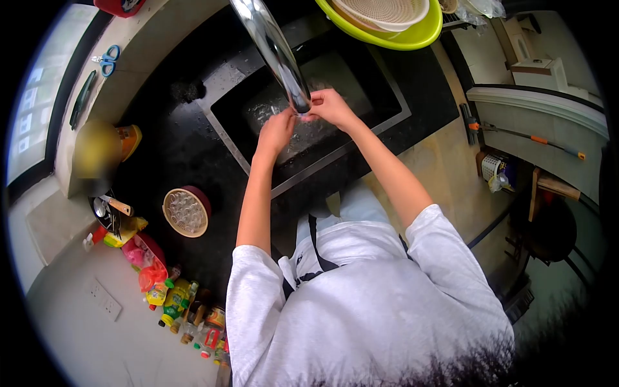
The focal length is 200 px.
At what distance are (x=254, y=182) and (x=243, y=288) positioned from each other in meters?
0.202

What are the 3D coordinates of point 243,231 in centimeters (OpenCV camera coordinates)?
(-12.8, 7.3, 35.4)

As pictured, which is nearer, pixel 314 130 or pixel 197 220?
pixel 197 220

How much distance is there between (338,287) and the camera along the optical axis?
1.064 feet

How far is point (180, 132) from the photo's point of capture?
491 mm

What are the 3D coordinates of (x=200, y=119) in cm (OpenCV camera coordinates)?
(-31.2, -20.6, 47.0)

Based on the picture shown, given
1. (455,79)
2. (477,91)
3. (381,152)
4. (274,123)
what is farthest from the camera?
(455,79)

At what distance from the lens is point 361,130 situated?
0.367 meters

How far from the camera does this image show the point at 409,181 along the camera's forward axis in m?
0.327

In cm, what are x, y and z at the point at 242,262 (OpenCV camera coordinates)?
(-11.9, 12.0, 31.3)

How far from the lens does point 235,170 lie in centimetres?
54.3

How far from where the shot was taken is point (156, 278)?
1.776 feet

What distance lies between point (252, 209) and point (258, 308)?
18.4 cm

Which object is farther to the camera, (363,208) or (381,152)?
(363,208)

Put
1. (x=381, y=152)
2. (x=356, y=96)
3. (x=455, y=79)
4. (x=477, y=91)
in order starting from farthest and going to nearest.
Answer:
(x=455, y=79) → (x=477, y=91) → (x=356, y=96) → (x=381, y=152)

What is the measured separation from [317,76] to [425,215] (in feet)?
1.783

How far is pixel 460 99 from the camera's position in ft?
3.849

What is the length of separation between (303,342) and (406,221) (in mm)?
275

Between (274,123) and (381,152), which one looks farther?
(274,123)

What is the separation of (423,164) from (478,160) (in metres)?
0.696

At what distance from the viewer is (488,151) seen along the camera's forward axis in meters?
1.265

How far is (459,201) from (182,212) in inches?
81.15

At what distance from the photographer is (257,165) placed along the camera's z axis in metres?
0.395
